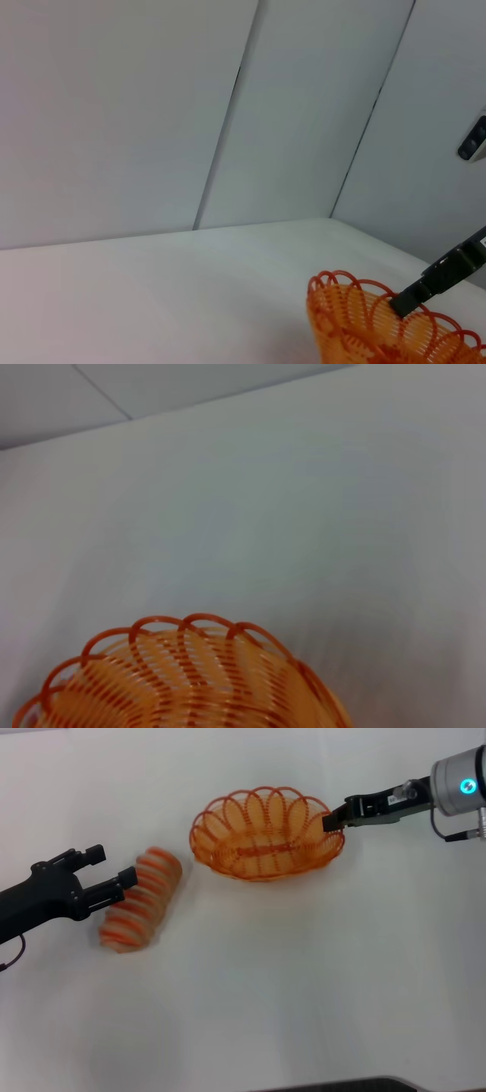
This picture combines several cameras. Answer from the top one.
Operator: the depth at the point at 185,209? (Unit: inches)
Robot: around 22.8 inches
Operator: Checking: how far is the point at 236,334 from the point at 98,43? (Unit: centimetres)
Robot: around 27.5 centimetres
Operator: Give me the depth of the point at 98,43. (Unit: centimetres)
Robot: around 40.0 centimetres
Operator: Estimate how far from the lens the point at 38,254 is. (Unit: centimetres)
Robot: around 41.8 centimetres
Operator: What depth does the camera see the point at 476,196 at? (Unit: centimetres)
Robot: around 79.0 centimetres
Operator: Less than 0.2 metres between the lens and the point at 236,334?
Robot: nope
